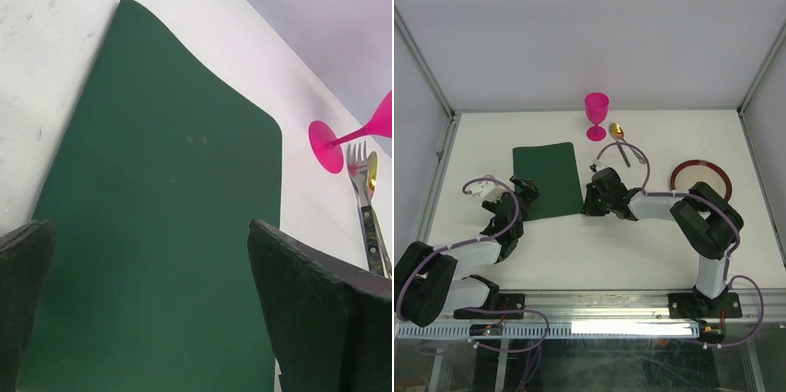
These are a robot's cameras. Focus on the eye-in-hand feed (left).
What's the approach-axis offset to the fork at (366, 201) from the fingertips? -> Roughly 190 mm.
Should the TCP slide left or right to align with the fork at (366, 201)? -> Right.
